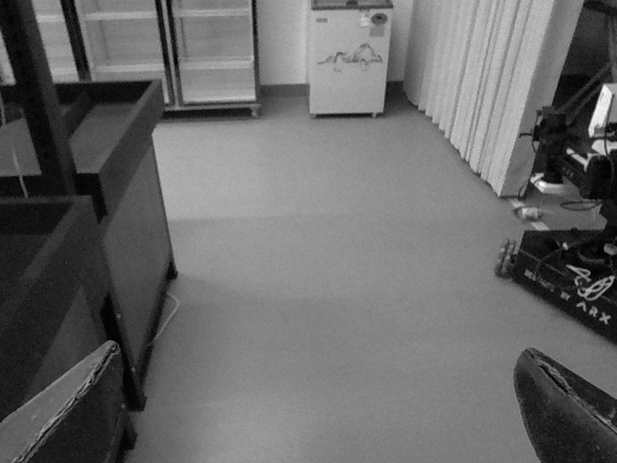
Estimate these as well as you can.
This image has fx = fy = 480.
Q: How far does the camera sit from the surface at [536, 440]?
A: approx. 9.3 cm
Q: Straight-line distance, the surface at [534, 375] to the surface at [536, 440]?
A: approx. 1.2 cm
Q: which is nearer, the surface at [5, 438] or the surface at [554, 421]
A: the surface at [5, 438]
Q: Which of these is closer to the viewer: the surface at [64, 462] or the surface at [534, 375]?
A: the surface at [64, 462]
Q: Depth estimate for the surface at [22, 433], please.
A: approx. 6.7 cm
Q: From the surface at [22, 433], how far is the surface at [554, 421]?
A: approx. 9.0 cm
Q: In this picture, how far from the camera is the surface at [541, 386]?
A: approx. 9.2 cm
